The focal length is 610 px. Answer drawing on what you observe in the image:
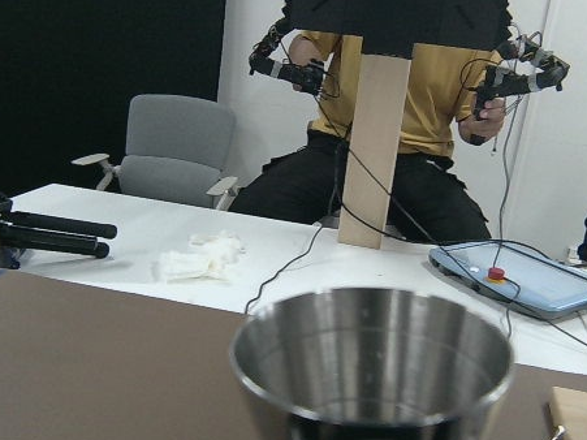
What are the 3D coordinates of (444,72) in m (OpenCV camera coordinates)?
(0.392, -0.384, 1.556)

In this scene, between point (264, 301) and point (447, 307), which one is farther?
point (264, 301)

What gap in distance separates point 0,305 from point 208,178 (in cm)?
166.5

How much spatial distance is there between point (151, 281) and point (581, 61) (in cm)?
198.1

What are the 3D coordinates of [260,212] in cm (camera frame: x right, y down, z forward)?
(-7.8, -1.7, 146.1)

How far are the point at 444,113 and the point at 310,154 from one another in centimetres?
38.8

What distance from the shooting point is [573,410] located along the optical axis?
0.544 meters

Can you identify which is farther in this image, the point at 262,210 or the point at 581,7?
the point at 581,7

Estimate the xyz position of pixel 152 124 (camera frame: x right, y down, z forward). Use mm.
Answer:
(-543, -371, 2356)

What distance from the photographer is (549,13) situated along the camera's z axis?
225.3 centimetres

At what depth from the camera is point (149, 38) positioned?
2.441 m

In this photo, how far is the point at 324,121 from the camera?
67.58 inches

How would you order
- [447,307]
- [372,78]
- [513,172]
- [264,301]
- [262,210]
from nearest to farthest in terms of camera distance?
[447,307] → [264,301] → [372,78] → [262,210] → [513,172]

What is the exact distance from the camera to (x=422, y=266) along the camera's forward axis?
1207 millimetres

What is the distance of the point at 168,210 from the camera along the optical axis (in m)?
1.387

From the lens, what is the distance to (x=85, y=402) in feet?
1.706

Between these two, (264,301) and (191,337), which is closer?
(191,337)

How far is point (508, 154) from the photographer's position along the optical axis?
2.427 m

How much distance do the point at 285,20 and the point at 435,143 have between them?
59.9cm

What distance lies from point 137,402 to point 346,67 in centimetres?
124.1

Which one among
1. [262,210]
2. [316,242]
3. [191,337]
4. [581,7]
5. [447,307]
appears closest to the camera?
[447,307]

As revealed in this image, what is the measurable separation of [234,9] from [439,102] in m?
1.180

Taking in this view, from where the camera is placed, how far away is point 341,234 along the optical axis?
1288mm
